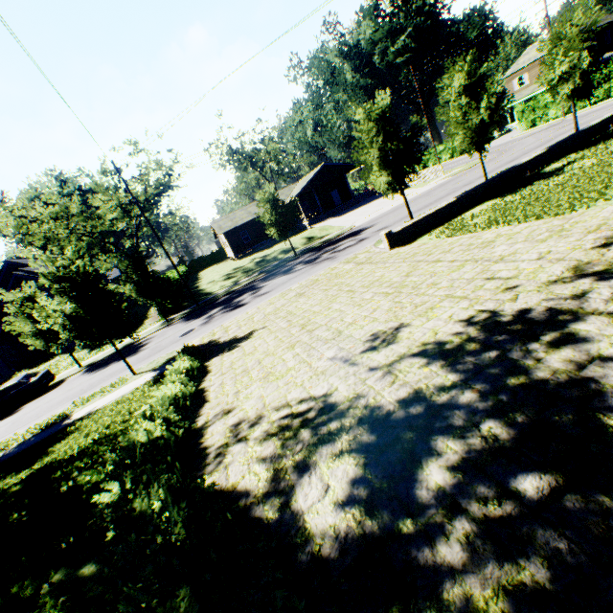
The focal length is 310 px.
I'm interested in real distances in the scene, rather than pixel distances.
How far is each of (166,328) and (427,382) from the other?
75.6 ft

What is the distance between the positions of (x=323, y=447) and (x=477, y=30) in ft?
288

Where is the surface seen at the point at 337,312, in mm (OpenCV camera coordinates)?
(921, 184, 9070)

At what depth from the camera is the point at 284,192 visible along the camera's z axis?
4691 cm

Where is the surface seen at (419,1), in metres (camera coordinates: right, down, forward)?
(23.96, -64.94, 65.25)

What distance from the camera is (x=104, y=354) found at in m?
23.9

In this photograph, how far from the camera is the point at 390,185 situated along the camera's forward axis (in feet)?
56.2

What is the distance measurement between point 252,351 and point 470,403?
7016mm

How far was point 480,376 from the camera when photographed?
376cm

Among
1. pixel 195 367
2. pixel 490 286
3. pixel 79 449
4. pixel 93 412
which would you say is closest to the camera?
pixel 490 286

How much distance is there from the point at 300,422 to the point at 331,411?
51 centimetres

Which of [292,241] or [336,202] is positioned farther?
[336,202]

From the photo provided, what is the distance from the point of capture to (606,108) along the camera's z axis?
2672 cm

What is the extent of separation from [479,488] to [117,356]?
24.0 meters

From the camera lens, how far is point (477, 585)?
2.08m

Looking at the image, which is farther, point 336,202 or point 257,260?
point 336,202

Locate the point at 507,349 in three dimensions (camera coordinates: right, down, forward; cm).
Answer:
(262, 56, 400)

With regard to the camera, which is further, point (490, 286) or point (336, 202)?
point (336, 202)

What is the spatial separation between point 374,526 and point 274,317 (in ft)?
34.8

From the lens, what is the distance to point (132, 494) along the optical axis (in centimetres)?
333

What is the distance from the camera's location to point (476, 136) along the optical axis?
1848cm

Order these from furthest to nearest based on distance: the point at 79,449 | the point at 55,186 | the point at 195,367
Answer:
the point at 55,186
the point at 195,367
the point at 79,449

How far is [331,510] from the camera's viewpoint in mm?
3027
